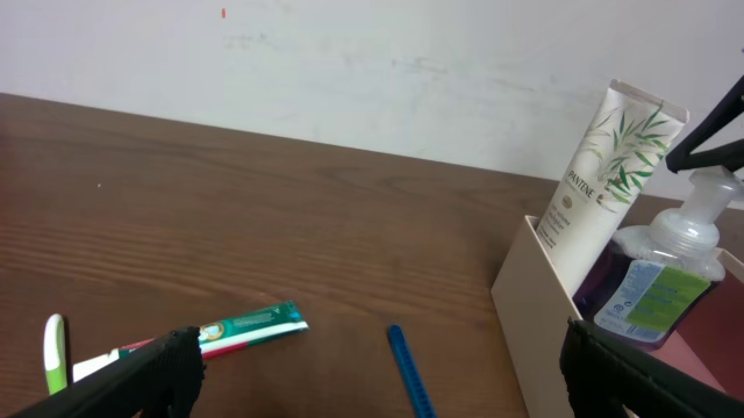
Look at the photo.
> If the gripper closed right now aiming at the bottle at (657, 268), on which side of the bottle at (657, 268), from the camera's view, would the gripper close, right or left?
Left
> Which side of the frame should the arm head for if it wants to avoid the tube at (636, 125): right or left?
Left
> Which gripper side, left or right, should face away from the bottle at (657, 268) for a sideways push, as the camera sees it?
Left
> A puck slides from the tube horizontally toward the left border of the image. Will it go over the image's central vertical line?
Yes
